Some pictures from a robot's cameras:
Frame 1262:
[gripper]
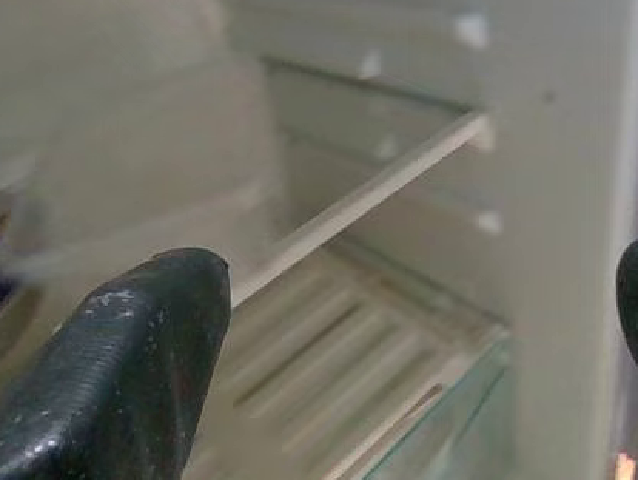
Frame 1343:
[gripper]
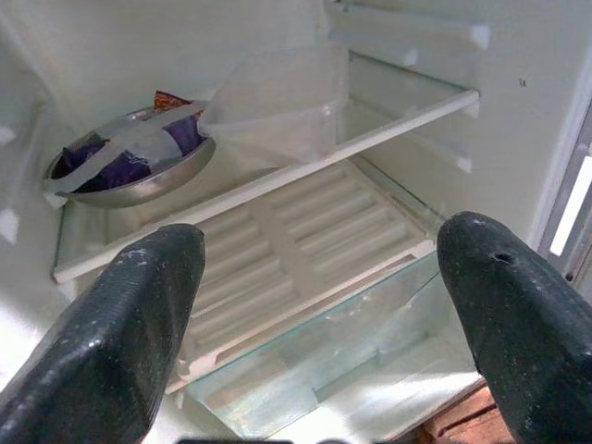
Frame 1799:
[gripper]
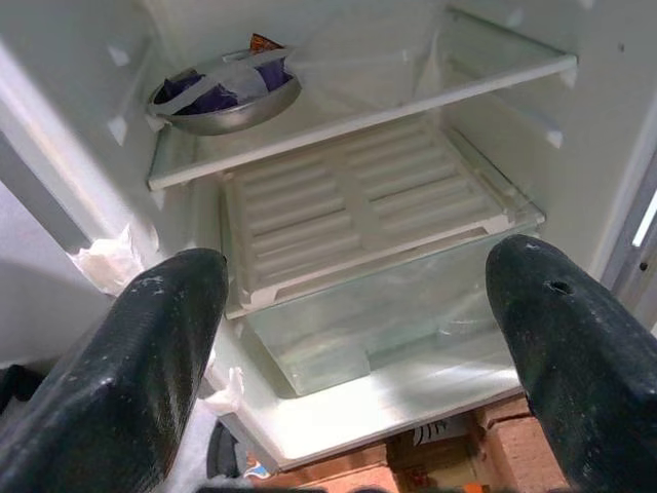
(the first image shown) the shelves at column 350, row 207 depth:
31.0 cm.
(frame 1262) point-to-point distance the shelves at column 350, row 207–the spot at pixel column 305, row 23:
17.0 cm.
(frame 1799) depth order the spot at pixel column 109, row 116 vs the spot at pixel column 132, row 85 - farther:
The spot at pixel column 132, row 85.
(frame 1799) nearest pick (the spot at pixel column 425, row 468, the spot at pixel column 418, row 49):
The spot at pixel column 418, row 49.
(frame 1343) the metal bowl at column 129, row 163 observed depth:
31.7 cm.
